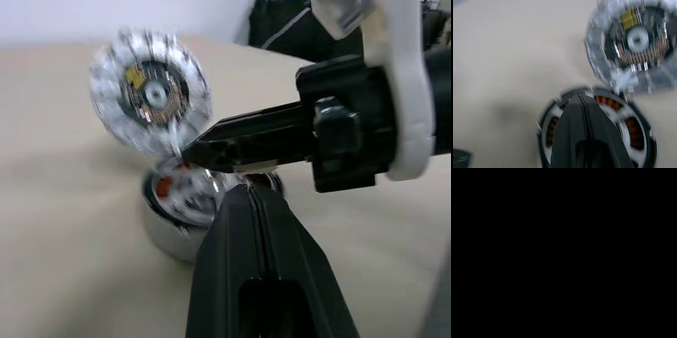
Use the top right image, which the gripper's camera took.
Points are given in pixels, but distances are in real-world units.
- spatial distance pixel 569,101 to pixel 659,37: 0.086 m
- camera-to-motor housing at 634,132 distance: 0.109 m
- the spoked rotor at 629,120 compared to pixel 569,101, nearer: Pixel 569,101
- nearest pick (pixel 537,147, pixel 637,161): Pixel 637,161
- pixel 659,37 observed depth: 0.104 m
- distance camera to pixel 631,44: 0.117 m
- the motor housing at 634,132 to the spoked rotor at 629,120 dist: 0.010 m
